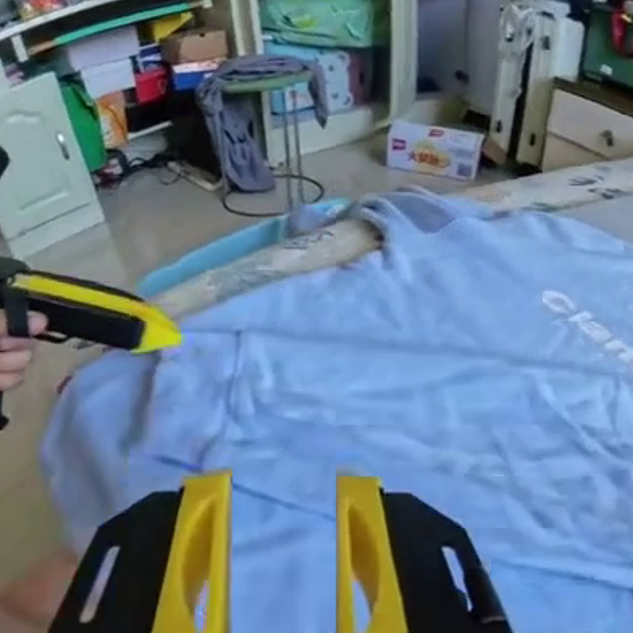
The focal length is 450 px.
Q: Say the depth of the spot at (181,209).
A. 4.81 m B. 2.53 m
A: B. 2.53 m
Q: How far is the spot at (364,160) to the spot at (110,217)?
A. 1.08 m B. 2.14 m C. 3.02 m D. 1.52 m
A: D. 1.52 m
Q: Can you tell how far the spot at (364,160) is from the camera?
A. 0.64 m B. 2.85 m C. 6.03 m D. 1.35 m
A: B. 2.85 m
